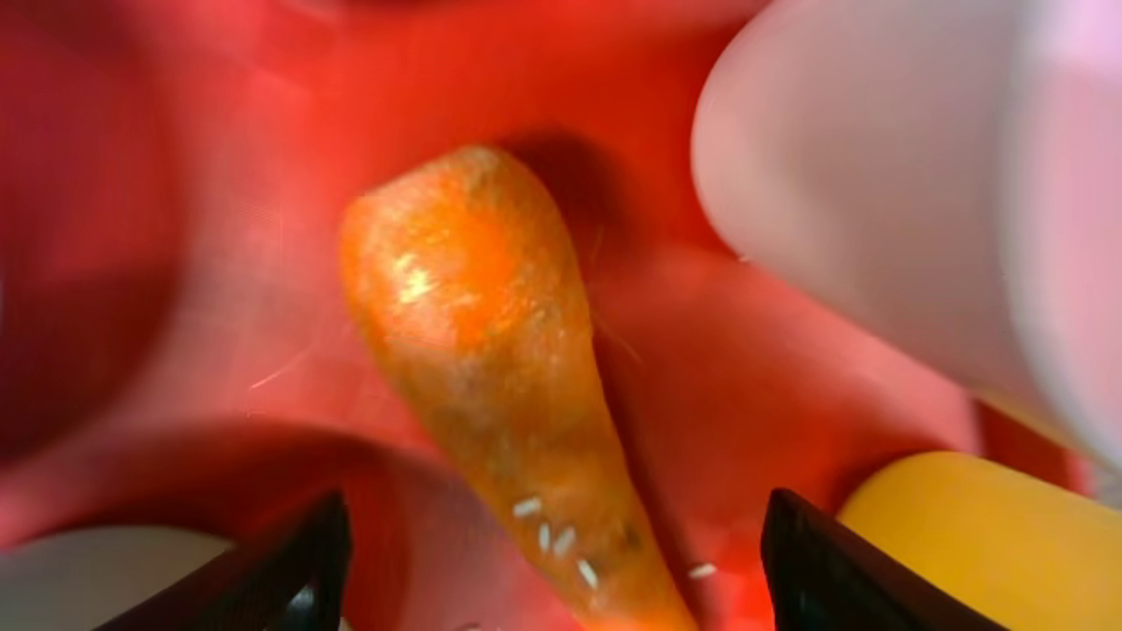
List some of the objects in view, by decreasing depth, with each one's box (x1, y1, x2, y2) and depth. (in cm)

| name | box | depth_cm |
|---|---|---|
| red container | [0, 0, 1069, 631] | 11.3 |
| yellow object | [840, 452, 1122, 631] | 10.9 |
| white plastic object | [0, 528, 231, 631] | 10.6 |
| orange carrot | [342, 147, 696, 631] | 8.0 |
| white plastic object | [692, 0, 1122, 468] | 4.5 |

